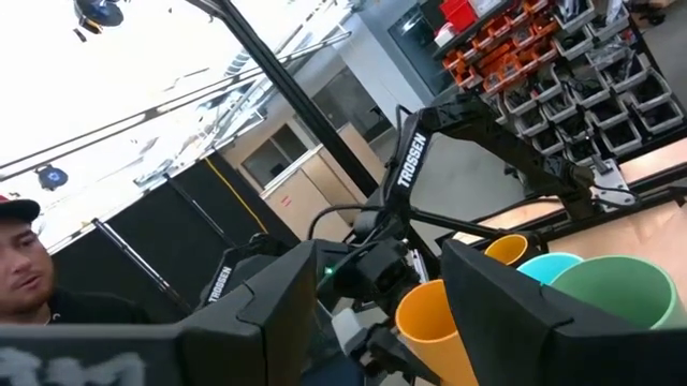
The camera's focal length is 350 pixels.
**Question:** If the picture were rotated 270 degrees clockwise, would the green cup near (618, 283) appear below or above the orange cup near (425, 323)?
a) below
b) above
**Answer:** b

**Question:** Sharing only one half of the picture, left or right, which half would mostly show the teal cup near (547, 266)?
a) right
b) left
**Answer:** a

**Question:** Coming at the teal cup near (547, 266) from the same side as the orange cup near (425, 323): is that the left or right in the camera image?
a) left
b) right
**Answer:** a

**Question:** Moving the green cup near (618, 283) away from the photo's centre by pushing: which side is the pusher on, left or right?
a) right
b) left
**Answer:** b

